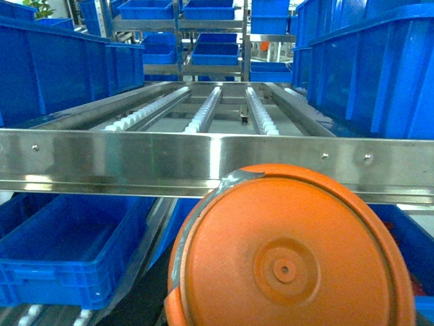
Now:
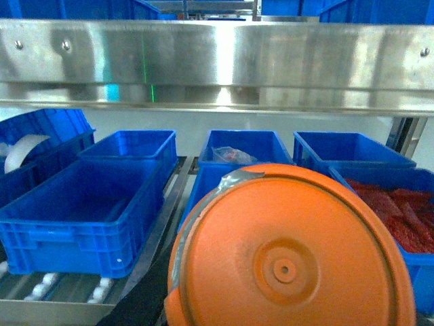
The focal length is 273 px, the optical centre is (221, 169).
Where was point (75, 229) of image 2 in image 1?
[57, 268]
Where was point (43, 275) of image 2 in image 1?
[29, 307]
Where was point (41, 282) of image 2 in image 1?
[27, 314]
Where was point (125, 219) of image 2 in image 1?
[103, 256]
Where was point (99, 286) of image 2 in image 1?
[79, 317]
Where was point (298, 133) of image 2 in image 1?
hidden
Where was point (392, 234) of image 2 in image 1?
hidden
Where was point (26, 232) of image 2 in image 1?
[13, 270]
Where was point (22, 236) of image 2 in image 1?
[9, 274]
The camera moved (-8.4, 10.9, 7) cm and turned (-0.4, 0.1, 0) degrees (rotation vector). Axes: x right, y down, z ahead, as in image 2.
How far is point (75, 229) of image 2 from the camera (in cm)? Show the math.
Same point in image 1: (57, 268)
Lens distortion: small
Without the rotation = (57, 268) rotated by (0.4, -0.1, 0) degrees = (57, 266)
Shift in y = 266 - 229 = 37 px
Pixels from centre = 266 - 169 = 97 px
Depth = (focal length * move down - pixels from centre * move ahead) / shift = (273 * 10.9 - 97 * 7) / 37 = (2975.7 - 679) / 37 = 2296.7 / 37 = 62.1 cm
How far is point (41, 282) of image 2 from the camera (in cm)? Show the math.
Same point in image 1: (27, 314)
Lens distortion: small
Without the rotation = (27, 314) rotated by (0.4, -0.1, 0) degrees = (27, 312)
Shift in y = 312 - 282 = 30 px
Pixels from centre = 312 - 169 = 143 px
Depth = (focal length * move down - pixels from centre * move ahead) / shift = (273 * 10.9 - 143 * 7) / 30 = (2975.7 - 1001) / 30 = 1974.7 / 30 = 65.8 cm
